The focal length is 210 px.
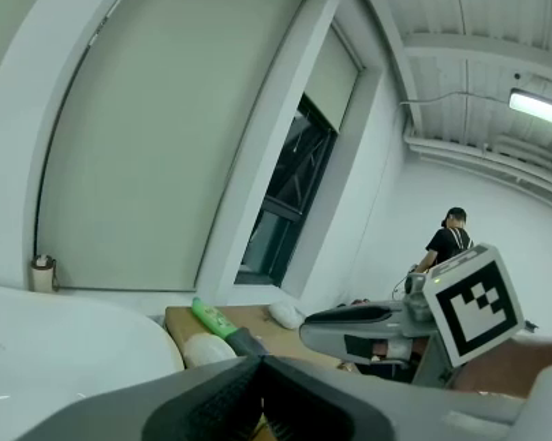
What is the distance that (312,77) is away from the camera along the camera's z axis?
1334mm

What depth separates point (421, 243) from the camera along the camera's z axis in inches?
94.54

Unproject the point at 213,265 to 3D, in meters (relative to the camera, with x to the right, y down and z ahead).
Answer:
(-0.325, 0.230, 1.026)

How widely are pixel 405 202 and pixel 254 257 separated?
7.226 ft

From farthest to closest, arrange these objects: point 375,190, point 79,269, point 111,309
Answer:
point 375,190 → point 79,269 → point 111,309

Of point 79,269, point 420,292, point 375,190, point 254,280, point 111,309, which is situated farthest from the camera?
point 375,190

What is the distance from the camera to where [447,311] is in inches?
4.55

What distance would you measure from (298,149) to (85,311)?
1.73m

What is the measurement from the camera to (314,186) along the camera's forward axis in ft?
5.72

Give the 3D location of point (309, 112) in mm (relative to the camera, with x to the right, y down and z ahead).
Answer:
(255, -832, 1536)

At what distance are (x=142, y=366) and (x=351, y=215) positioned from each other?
1.82m

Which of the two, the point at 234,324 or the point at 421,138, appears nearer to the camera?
the point at 234,324

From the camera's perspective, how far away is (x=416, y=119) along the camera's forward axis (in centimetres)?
220.7

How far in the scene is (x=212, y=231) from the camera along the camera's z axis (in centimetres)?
108.1

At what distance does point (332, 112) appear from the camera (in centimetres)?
159.2

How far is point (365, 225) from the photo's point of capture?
7.165ft

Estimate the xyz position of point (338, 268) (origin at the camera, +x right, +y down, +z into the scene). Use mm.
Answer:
(629, 468, 1986)

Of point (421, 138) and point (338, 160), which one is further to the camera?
point (421, 138)

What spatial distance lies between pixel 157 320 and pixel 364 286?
264.7cm

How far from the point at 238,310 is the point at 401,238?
8.252 ft

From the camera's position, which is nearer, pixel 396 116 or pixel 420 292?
pixel 420 292

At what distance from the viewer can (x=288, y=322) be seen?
85.9 centimetres

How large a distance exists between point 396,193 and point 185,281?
2.85 meters
